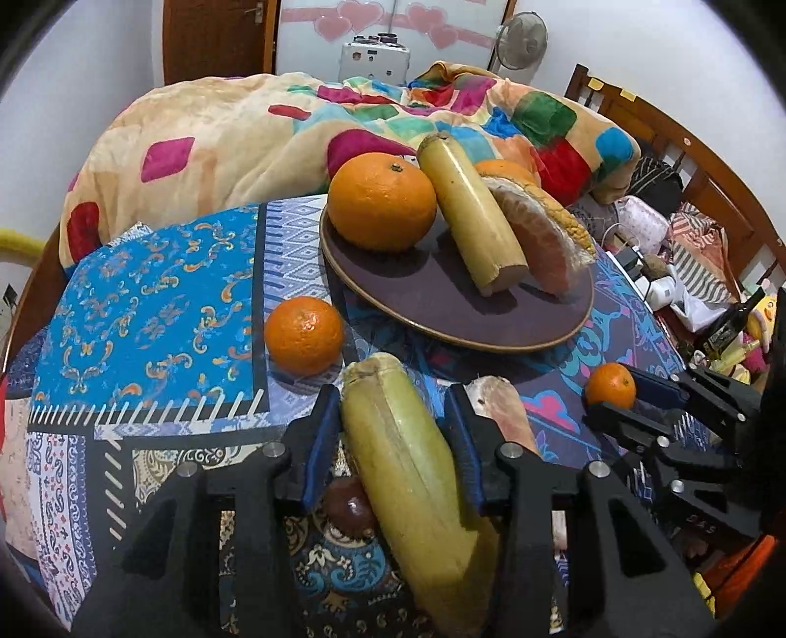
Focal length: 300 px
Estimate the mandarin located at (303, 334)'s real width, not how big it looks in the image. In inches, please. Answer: It measures about 1.4 inches.
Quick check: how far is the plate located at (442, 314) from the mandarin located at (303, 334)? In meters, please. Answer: About 0.075 meters, straight-line.
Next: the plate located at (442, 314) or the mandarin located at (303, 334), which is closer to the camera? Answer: The mandarin is nearer the lens.
